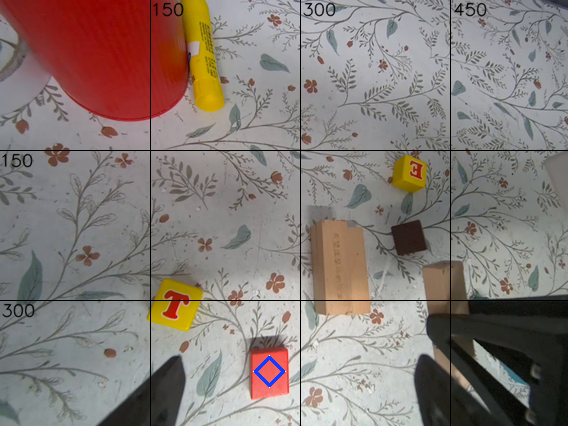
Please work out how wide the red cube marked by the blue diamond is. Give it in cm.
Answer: 3.0 centimeters or so.
